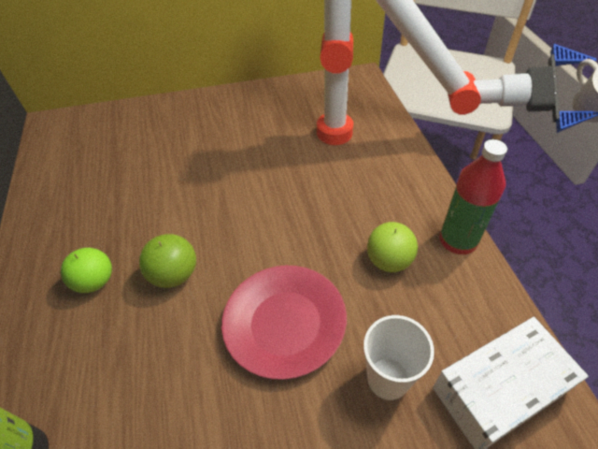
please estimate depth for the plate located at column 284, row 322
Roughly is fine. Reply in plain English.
Roughly 658 millimeters.
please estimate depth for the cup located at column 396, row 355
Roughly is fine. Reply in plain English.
Roughly 601 millimeters.
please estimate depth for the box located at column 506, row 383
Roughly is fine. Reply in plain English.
Roughly 525 millimeters.
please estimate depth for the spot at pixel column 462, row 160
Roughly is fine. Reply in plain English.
Roughly 1861 millimeters.
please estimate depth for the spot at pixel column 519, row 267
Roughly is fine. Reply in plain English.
Roughly 1499 millimeters.
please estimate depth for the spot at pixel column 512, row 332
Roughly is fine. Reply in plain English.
Roughly 566 millimeters.
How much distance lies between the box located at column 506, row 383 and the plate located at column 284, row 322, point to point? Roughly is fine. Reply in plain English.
Estimated: 315 millimeters.
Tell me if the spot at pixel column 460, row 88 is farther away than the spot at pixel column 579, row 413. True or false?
True.
